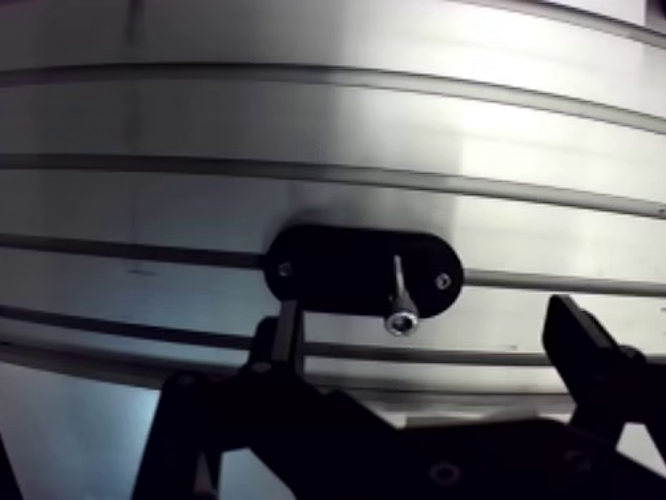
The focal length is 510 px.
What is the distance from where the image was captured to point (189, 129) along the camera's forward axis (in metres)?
0.252

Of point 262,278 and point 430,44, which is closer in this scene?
point 430,44

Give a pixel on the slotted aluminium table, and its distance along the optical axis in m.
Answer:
[602,161], 0.251 m

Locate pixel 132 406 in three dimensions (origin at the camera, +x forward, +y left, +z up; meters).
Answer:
(0.287, 0.124, -0.096)

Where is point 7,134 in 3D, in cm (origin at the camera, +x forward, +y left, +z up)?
(25.3, 19.3, 6.9)

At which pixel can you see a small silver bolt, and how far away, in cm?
[399,298], 23.0 cm

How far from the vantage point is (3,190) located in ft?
0.861

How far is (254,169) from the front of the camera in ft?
0.856

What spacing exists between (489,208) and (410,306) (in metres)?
0.077

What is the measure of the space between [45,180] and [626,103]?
0.332m

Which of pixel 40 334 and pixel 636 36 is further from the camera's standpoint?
pixel 40 334

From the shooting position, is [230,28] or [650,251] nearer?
[230,28]

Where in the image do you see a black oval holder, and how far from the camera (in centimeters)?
[362,271], 25.9 centimeters

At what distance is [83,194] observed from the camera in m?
0.263

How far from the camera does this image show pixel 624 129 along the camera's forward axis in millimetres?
245

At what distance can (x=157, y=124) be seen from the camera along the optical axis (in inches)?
9.88

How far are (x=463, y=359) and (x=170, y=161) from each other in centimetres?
20.1

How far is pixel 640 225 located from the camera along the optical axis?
0.261 m

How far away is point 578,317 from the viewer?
5.70 inches

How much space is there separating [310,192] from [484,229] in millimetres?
94
